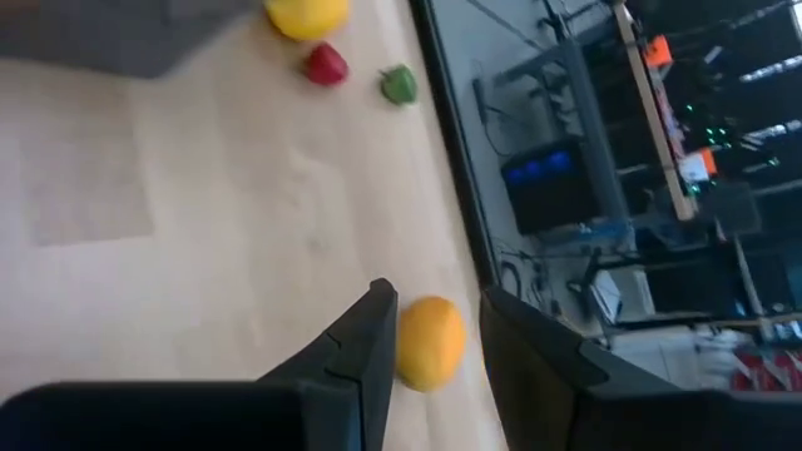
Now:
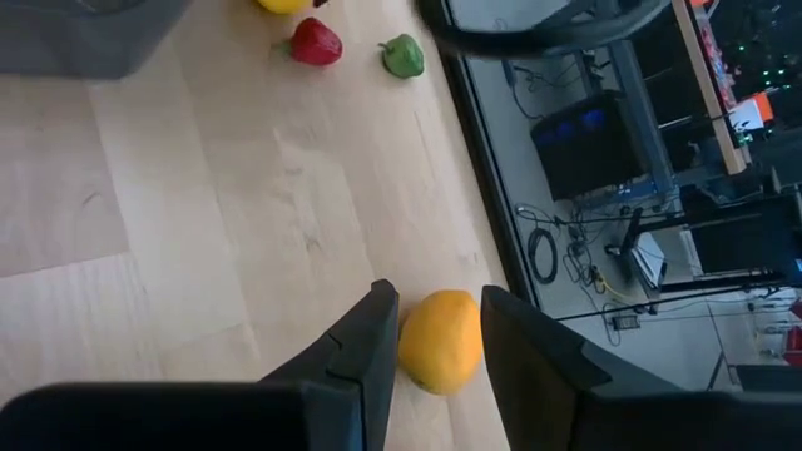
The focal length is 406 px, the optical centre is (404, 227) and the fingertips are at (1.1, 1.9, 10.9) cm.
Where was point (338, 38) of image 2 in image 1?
[346, 63]
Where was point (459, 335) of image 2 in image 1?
[441, 336]
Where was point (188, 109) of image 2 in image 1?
[213, 114]
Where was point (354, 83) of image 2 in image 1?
[356, 104]
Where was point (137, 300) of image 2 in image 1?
[156, 281]
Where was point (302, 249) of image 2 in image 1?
[305, 249]
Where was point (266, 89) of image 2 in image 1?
[281, 103]
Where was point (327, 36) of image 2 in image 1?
[337, 61]
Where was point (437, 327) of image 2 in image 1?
[422, 328]
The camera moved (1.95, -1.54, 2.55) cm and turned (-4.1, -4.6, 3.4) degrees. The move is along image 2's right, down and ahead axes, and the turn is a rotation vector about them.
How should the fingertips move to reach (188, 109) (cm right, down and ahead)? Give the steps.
Match in image 1: (213, 114)
Lens distortion: small
Without the rotation = (213, 114) rotated by (4.1, 4.6, -3.4) degrees = (241, 97)
Parallax in x = 241 - 188 = 53 px
Pixels from centre = 241 - 404 = -163 px
Depth = (focal length · move right - pixels from centre · move ahead) / parallax = (406 · 1.95 - (-163) · 2.55) / 53 = (791.7 - (-415.65)) / 53 = 1207.35 / 53 = 22.8 cm
Right of the camera = (x - centre x) · depth / focal length = (188 - 404) · 22.8 / 406 = -12.1 cm
Down from the camera = (y - centre y) · depth / focal length = (109 - 227) · 22.8 / 406 = -6.6 cm
From the fingertips = (right, down, depth) - fingertips = (-12.1, -6.6, 22.8) - (1.1, 1.9, 10.9) = (-13.2, -8.5, 11.9) cm
Between the fingers? no
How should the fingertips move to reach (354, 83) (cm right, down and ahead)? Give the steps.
Match in image 1: (356, 104)
Lens distortion: small
Without the rotation = (356, 104) rotated by (4.1, 4.6, -3.4) degrees = (380, 75)
Parallax in x = 380 - 354 = 26 px
Pixels from centre = 380 - 404 = -24 px
Depth = (focal length · move right - pixels from centre · move ahead) / parallax = (406 · 1.95 - (-24) · 2.55) / 26 = (791.7 - (-61.2)) / 26 = 852.9 / 26 = 32.8 cm
Right of the camera = (x - centre x) · depth / focal length = (354 - 404) · 32.8 / 406 = -4.0 cm
Down from the camera = (y - centre y) · depth / focal length = (83 - 227) · 32.8 / 406 = -11.6 cm
From the fingertips = (right, down, depth) - fingertips = (-4.0, -11.6, 32.8) - (1.1, 1.9, 10.9) = (-5.1, -13.5, 21.9) cm
Between the fingers? no
